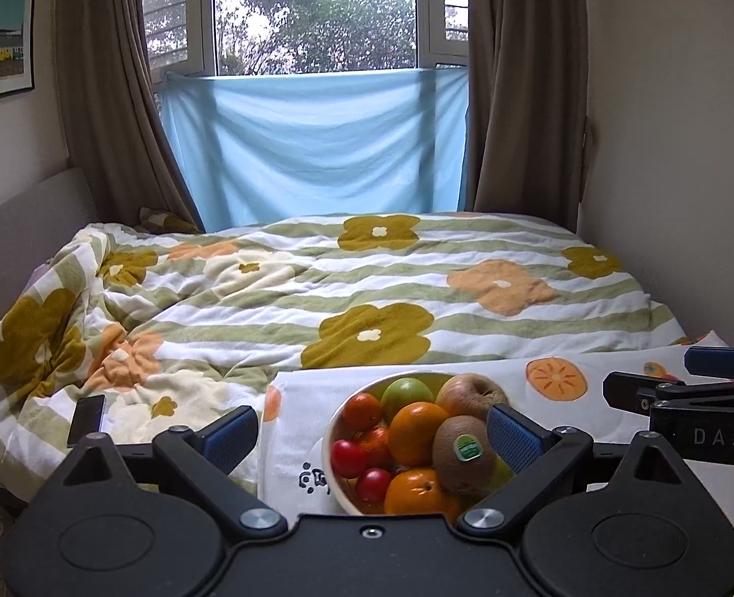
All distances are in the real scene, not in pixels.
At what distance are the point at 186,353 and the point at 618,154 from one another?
1567 mm

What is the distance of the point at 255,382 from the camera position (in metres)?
0.714

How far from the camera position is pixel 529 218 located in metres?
1.414

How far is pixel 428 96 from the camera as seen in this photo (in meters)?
1.442

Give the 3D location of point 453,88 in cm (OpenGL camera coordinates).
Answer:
(36.6, 90.7, -143.0)

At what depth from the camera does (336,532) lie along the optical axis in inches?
2.27

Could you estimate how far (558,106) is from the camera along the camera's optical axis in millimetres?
1290

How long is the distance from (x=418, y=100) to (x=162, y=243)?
3.815 ft

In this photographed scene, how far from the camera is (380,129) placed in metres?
1.504

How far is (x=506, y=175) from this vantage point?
57.51 inches

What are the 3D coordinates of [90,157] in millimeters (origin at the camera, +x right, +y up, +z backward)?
(-1189, 631, -1236)

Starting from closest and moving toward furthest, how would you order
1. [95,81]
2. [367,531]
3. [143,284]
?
[367,531] → [143,284] → [95,81]

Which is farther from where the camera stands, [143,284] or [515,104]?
[515,104]

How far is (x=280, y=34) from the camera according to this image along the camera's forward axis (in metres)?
1.275

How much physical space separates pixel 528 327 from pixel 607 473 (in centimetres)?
80.7

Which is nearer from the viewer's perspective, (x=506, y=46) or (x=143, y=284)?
(x=143, y=284)

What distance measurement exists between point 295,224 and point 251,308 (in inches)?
18.45
